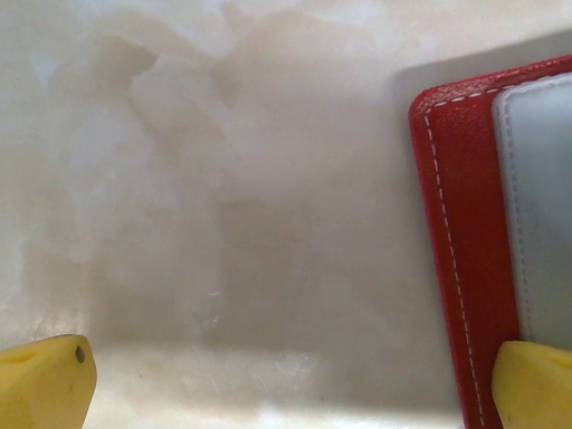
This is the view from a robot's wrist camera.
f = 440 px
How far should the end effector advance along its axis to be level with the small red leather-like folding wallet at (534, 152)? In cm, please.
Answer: 1.3 cm
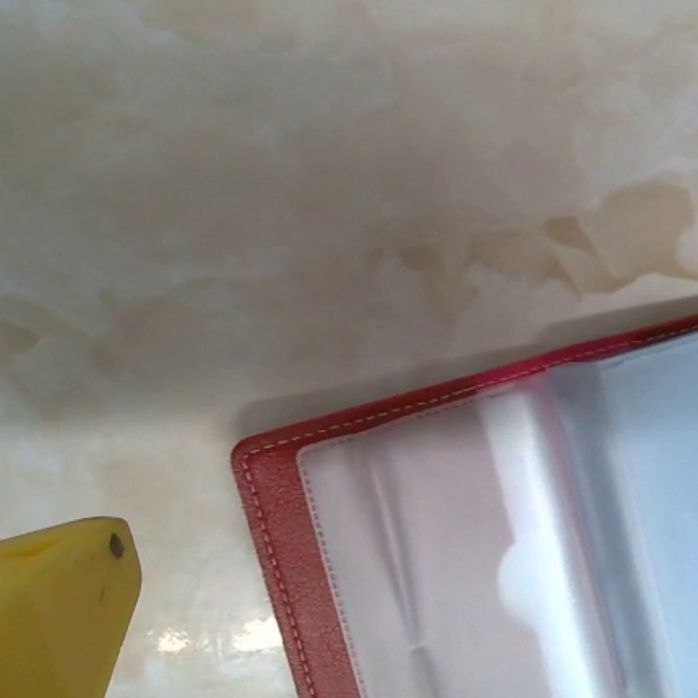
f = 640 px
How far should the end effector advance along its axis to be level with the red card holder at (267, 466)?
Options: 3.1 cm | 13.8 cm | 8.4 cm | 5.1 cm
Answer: 5.1 cm
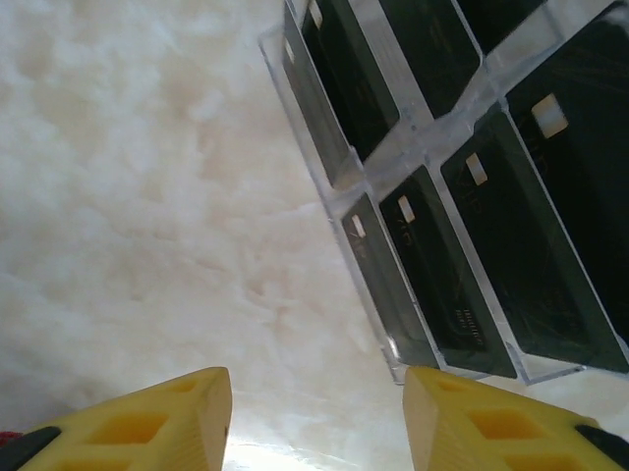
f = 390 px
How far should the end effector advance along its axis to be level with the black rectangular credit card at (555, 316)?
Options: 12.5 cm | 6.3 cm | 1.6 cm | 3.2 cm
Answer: 3.2 cm
